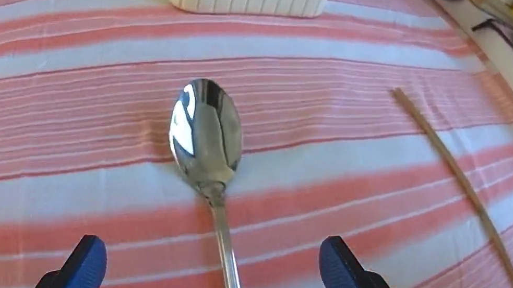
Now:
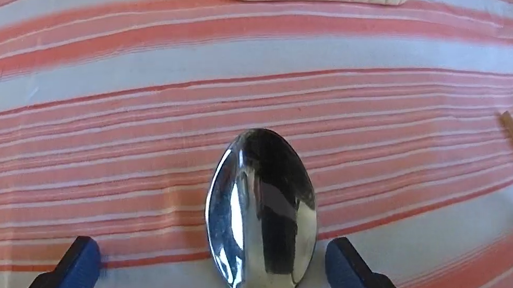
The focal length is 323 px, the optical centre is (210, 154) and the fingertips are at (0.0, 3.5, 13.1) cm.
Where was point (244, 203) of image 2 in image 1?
[194, 119]
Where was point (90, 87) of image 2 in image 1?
[86, 62]
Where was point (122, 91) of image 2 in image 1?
[110, 65]
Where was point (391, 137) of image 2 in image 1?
[296, 97]
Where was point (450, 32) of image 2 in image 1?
[355, 35]
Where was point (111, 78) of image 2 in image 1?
[102, 57]
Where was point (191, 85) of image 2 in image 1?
[157, 63]
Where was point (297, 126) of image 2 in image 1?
[228, 88]
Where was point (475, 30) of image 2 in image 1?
[379, 35]
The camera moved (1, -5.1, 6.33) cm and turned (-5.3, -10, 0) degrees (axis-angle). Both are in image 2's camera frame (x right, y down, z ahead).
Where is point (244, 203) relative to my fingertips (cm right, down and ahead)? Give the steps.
In image 1: (194, 119)
Lens distortion: small
With the camera's turn undone = (194, 119) rotated by (5.3, 10, 0) degrees = (251, 88)
Parallax in y = 88 - 203 = -115 px
Pixels from centre = 88 - 154 = -66 px
Depth = (focal length * move down - pixels from centre * move ahead) / parallax = (323 * (-5.1) - (-66) * 6.33) / (-115) = (-1647.3 - (-417.78)) / (-115) = -1229.52 / (-115) = 10.7 cm
Right of the camera = (x - centre x) * depth / focal length = (244 - 210) * 10.7 / 323 = 1.1 cm
Down from the camera = (y - centre y) * depth / focal length = (203 - 154) * 10.7 / 323 = 1.6 cm
Offset = (right, down, depth) - fingertips = (1.1, 1.6, 10.7) - (0.0, 3.5, 13.1) = (1.1, -1.9, -2.4) cm
Would closing now pinch that exact spot? no
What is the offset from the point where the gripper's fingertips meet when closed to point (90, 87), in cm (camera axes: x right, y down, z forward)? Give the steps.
In image 1: (86, 62)
Lens distortion: too large to triangulate
Estimated depth ≈ 15.1 cm
Right of the camera ≈ -6.0 cm
Down from the camera ≈ -3.3 cm
Offset = (right, down, depth) - fingertips = (-6.0, -3.3, 15.1) - (0.0, 3.5, 13.1) = (-6.0, -6.8, 2.0) cm
Would closing now pinch that exact spot? no
